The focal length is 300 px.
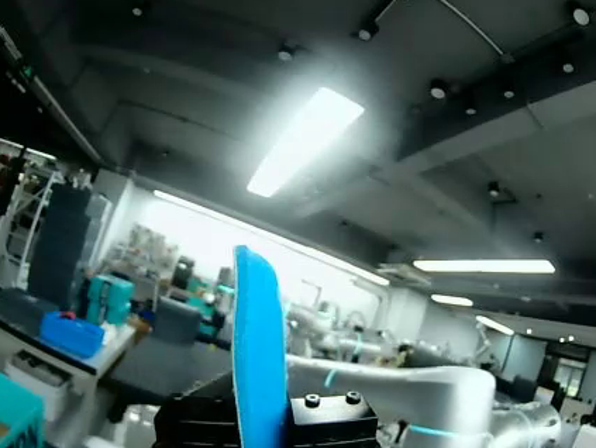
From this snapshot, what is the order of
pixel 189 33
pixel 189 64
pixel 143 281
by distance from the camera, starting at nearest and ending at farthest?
pixel 189 33 → pixel 189 64 → pixel 143 281

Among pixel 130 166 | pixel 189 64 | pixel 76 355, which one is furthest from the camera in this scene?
pixel 130 166

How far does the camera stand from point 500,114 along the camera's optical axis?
1540mm

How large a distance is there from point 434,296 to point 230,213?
4.21 metres

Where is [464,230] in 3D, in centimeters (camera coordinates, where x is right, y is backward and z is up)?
(234.9, -374.4, -1.9)

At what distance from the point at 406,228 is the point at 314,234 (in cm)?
157.8

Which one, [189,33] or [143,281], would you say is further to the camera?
[143,281]

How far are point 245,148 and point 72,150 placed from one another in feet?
11.17

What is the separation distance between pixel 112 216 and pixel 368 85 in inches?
177.90

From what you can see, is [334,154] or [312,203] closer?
[334,154]

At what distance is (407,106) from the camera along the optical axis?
7.664 ft

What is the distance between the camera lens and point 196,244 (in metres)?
4.92

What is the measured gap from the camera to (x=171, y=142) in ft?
14.16

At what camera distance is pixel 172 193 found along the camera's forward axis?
491.0 centimetres

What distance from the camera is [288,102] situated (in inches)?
109.73

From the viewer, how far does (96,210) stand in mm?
1624

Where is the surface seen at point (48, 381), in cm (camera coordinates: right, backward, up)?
(-130.9, -98.9, -79.2)

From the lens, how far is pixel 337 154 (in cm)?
332.2

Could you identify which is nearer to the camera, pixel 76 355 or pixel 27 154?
pixel 76 355

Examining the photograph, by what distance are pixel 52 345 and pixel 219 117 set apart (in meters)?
3.02

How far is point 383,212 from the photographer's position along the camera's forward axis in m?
4.28

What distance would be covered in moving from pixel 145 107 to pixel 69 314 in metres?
3.21

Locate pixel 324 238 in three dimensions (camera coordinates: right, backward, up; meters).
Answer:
(0.469, -5.198, -0.254)
